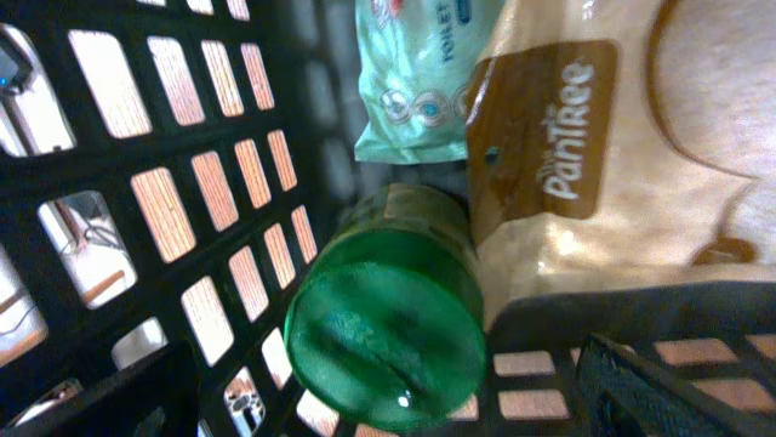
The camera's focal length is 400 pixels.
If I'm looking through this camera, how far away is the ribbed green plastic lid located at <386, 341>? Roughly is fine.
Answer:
12 centimetres
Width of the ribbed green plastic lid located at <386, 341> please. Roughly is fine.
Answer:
6 centimetres
